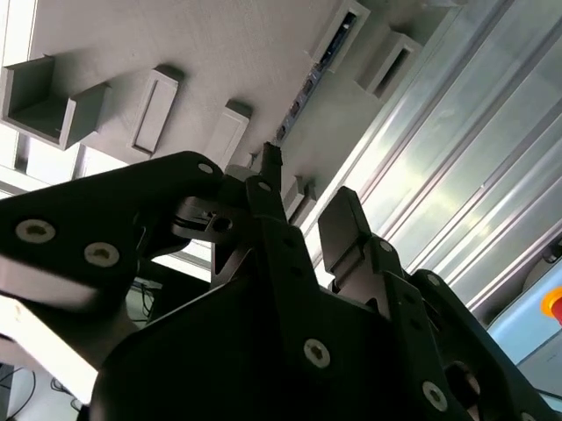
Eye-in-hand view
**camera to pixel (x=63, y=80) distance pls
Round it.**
Depth: 22cm.

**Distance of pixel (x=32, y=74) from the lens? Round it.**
Depth: 20cm.

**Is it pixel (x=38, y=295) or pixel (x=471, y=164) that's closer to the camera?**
That's pixel (x=38, y=295).

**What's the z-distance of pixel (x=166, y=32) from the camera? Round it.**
Estimated at 20cm.

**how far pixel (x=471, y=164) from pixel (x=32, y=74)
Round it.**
The distance is about 29cm.

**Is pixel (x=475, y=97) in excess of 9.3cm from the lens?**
Yep.

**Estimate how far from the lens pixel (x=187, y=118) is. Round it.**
It's roughly 23cm from the lens.

